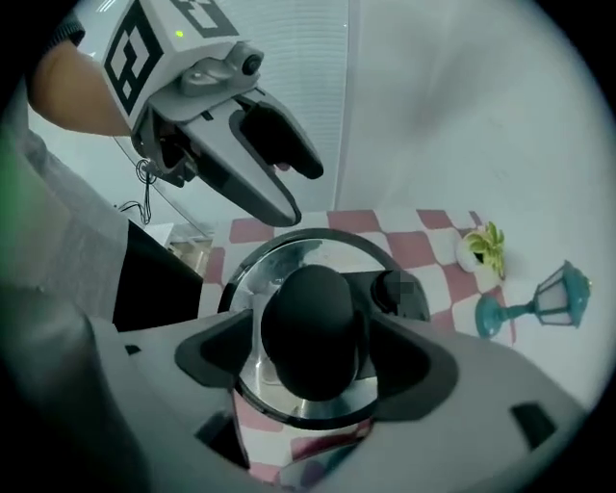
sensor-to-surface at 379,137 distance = 0.464 meters
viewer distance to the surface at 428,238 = 0.211 meters
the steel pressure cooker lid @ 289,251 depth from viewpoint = 0.157 meters
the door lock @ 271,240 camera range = Door lock not found
